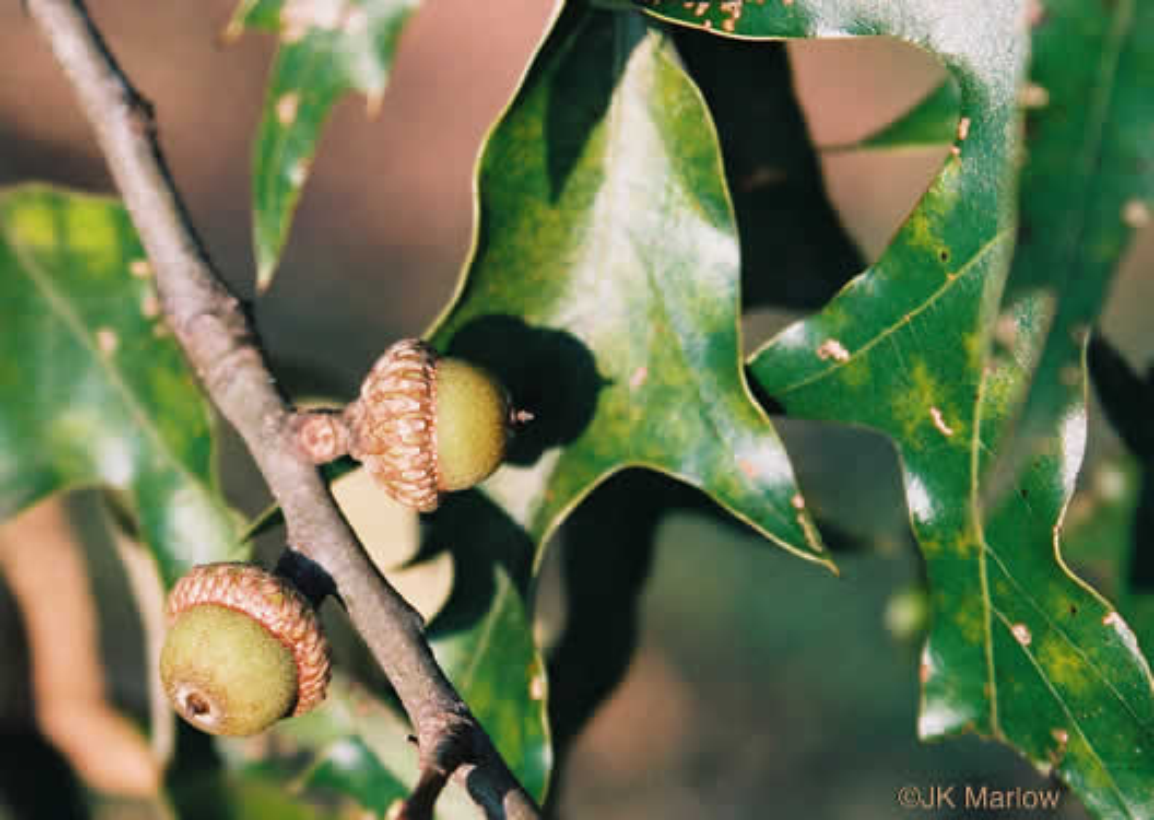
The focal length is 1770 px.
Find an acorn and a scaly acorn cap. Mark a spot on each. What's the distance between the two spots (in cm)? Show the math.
Acorn: at (427, 425), depth ≈ 15.2 cm
Scaly acorn cap: at (263, 613), depth ≈ 14.3 cm
Difference across the image ≈ 2.0 cm
Depth difference = 15.2 − 14.3 = 0.9 cm
Distance = √(difference across the image² + depth difference²) = √(2.0² + 0.9²) = 2.2 cm
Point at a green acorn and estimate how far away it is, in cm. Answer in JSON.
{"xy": [241, 650], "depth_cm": 14.3}
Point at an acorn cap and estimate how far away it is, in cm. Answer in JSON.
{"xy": [398, 425], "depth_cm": 15.2}
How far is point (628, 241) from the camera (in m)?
0.165
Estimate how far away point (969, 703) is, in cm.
15.1
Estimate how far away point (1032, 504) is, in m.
0.139
